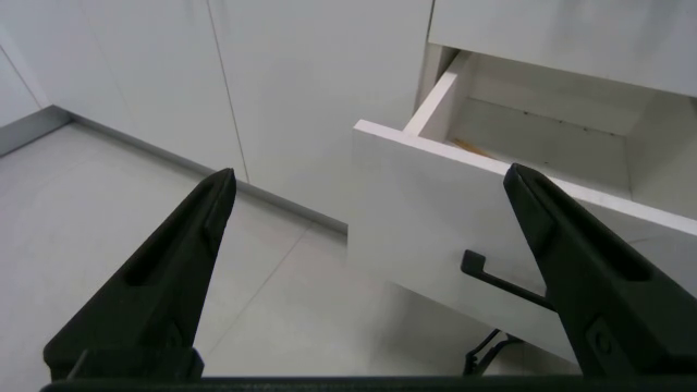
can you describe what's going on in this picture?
two dark gripper fingers are in front of a white cabinet with a drawer pulled open. the drawer looks mostly empty, with just a bit of something orange-brown near its front left. there's a pale tiled floor below and plain white panels along the back.
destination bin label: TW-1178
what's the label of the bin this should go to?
it should go to the bin labelled TW-1178.
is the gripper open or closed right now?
it's open
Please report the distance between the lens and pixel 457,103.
approximately 58.2 cm
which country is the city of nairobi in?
nairobi is in kenya.
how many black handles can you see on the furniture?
there's one black handle.
